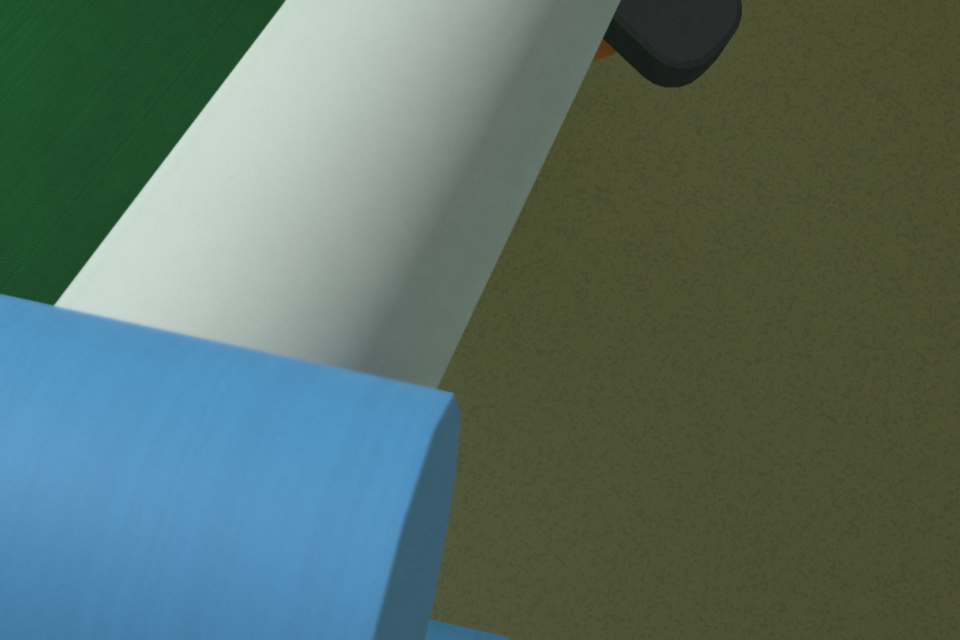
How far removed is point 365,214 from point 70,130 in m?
0.404

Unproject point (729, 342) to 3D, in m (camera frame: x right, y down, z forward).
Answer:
(0.097, 0.009, 0.787)

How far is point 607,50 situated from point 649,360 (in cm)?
12.5

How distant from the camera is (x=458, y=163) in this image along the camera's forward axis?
312mm

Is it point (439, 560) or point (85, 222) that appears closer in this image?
point (439, 560)

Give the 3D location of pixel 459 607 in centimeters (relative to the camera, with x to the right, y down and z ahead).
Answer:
(-0.7, 10.5, 74.2)

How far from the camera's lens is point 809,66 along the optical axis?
33.04 inches

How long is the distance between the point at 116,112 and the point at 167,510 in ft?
1.596

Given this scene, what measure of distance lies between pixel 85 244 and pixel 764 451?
263 millimetres

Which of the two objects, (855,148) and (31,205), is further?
(855,148)

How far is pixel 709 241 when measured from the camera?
80.5 cm

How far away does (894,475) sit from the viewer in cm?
76.5

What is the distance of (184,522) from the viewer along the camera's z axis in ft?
0.738

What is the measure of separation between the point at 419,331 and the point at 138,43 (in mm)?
419

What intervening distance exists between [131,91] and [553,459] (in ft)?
0.685

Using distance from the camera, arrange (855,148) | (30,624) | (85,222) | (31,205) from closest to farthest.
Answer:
1. (30,624)
2. (31,205)
3. (85,222)
4. (855,148)

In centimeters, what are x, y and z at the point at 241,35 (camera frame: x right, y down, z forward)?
(-8.8, -10.5, 75.2)

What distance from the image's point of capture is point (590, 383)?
2.558 ft

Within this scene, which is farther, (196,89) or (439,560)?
(196,89)

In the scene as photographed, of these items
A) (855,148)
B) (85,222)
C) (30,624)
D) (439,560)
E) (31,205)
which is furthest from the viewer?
(855,148)

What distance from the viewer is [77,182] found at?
697mm

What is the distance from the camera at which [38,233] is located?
691mm

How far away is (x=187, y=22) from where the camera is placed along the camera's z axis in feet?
2.317
